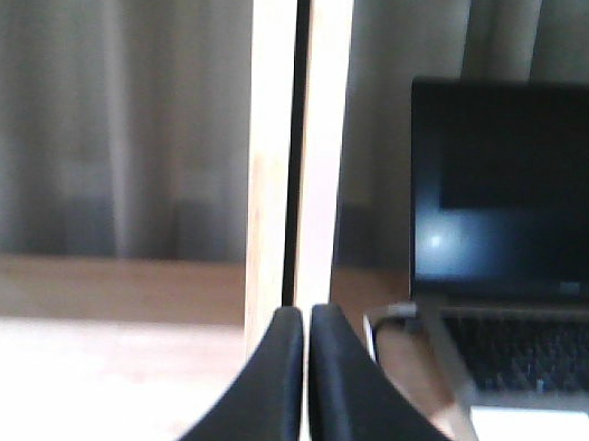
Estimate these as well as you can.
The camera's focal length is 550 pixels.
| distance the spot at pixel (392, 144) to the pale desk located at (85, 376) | 403 millimeters |
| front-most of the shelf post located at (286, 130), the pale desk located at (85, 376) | the shelf post |
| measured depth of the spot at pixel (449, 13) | 585 millimeters |
